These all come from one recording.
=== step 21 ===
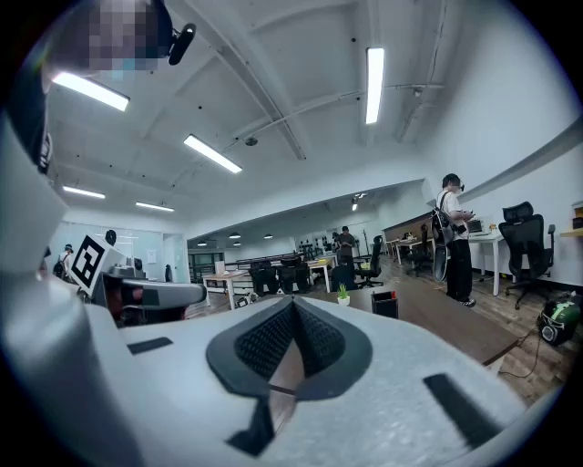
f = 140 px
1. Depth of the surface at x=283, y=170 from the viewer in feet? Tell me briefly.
Its depth is about 11.6ft.
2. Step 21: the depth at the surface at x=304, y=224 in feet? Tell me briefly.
About 16.5ft from the camera.
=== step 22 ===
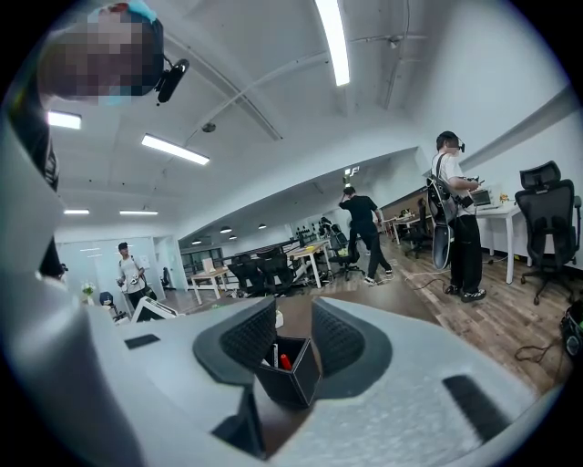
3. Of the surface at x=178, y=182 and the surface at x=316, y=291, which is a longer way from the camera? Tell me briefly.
That's the surface at x=178, y=182.
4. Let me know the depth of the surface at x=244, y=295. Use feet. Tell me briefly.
8.2ft.
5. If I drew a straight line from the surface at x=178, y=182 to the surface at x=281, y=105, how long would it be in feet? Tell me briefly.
About 11.9ft, straight-line.
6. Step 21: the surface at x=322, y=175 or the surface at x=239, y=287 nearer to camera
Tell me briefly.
The surface at x=322, y=175 is in front.
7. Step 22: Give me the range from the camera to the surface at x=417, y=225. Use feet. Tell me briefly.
About 8.4ft from the camera.
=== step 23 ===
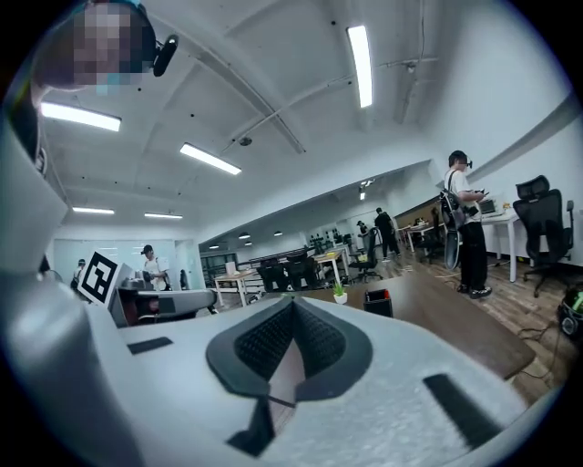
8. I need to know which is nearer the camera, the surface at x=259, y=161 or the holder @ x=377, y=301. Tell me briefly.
The holder @ x=377, y=301.
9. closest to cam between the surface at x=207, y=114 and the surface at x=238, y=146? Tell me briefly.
The surface at x=207, y=114 sits closer.
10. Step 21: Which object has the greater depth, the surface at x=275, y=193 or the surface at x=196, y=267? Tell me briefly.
The more distant is the surface at x=196, y=267.
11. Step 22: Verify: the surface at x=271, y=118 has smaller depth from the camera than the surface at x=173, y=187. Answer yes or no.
yes
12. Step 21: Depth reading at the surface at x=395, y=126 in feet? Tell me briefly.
7.2ft.
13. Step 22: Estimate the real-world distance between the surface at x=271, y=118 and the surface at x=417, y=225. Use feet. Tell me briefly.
Somewhere around 13.0ft.
